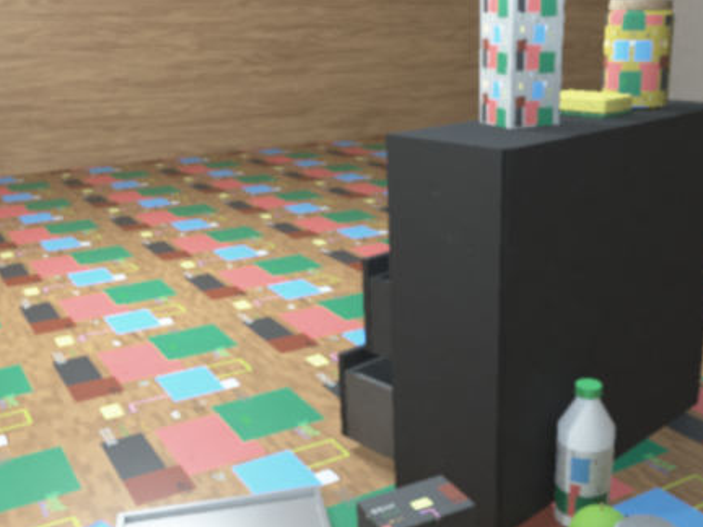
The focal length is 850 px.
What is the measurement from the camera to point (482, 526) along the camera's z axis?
39.87 inches

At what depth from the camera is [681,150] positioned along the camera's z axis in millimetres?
1116

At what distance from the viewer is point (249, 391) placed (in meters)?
1.441

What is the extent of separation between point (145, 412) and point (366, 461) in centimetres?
39.7

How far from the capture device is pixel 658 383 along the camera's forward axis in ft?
3.961

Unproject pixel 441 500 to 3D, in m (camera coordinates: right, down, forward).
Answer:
(0.084, 0.221, 0.785)

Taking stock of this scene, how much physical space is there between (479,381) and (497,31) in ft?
1.343

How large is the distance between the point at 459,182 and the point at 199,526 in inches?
20.95

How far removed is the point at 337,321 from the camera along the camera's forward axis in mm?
1745

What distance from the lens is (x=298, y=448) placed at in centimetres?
124.5

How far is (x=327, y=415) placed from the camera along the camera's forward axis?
4.398ft

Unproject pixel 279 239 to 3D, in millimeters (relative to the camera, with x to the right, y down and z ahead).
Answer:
(-198, -64, 2377)

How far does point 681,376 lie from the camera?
4.117 feet

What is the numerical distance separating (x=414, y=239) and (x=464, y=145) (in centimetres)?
14.1

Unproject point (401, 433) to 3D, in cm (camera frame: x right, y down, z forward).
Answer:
(6.4, 21.9, 109.1)

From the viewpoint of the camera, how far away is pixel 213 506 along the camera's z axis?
1098 millimetres
